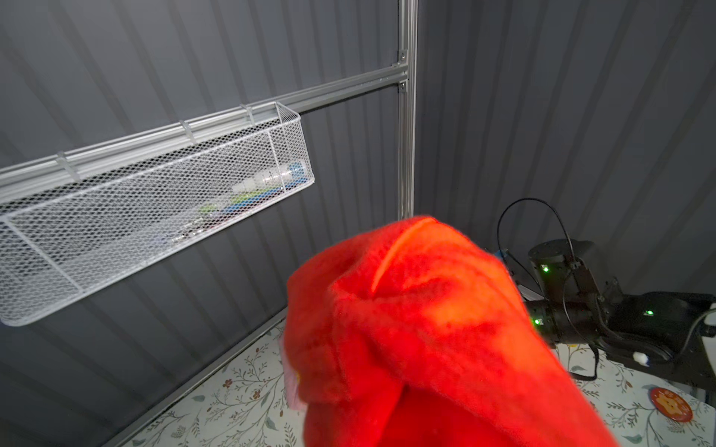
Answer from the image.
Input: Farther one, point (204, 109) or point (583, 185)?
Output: Point (583, 185), I'd say.
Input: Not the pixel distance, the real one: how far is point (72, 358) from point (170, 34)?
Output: Close to 50.0cm.
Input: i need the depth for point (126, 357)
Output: It's 46.5cm away.
